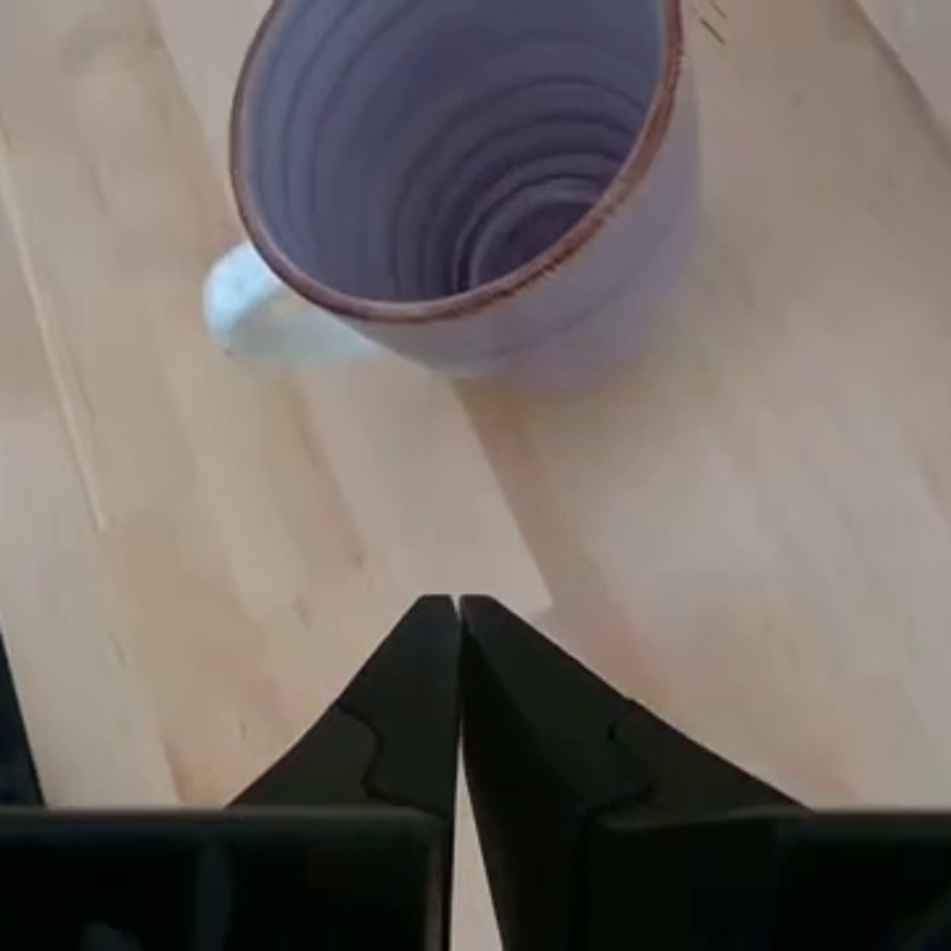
> how much further forward from the jaw tips to the mug
In inches, please.
Approximately 5.1 inches
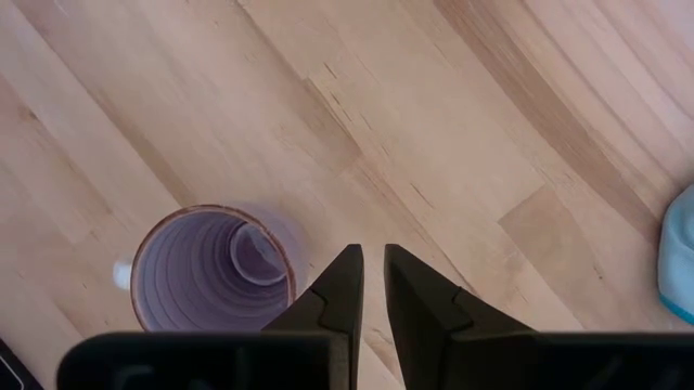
> how much further forward from the jaw tips to the light blue cup
In inches, please.
Approximately 5.0 inches
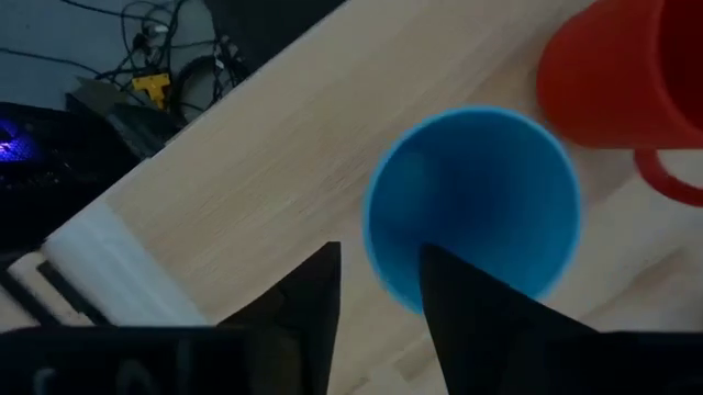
> how much further forward from the jaw tips to the red mug
In inches, please.
Approximately 2.3 inches
